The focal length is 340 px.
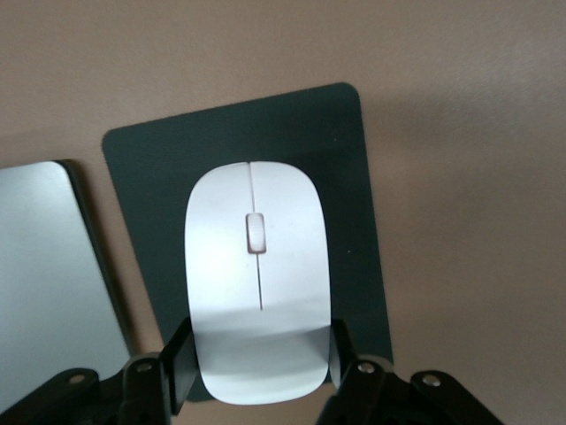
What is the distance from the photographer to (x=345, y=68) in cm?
20.5

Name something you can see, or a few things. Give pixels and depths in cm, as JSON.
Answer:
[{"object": "white mouse", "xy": [256, 283], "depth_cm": 13.9}, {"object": "dark grey mat", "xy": [354, 177], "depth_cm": 22.1}]

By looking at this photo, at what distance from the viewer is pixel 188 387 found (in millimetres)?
139

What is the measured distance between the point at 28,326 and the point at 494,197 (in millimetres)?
331

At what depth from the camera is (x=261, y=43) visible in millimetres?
202

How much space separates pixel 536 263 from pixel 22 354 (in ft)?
1.215

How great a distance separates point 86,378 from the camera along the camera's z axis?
105mm

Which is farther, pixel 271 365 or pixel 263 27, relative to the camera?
pixel 263 27

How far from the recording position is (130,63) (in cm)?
20.4

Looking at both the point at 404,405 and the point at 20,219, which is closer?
the point at 404,405

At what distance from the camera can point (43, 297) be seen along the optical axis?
0.233 meters

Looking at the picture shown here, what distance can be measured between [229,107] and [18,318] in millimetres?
207

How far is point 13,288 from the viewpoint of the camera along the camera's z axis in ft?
0.759

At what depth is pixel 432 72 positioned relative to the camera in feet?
0.676

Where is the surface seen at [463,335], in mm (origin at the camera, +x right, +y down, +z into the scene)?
(131, 87, 250)

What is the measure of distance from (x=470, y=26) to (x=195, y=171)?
0.612 feet

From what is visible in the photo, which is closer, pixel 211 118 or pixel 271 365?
pixel 271 365

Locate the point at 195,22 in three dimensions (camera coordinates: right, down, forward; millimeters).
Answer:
(-53, -113, 199)
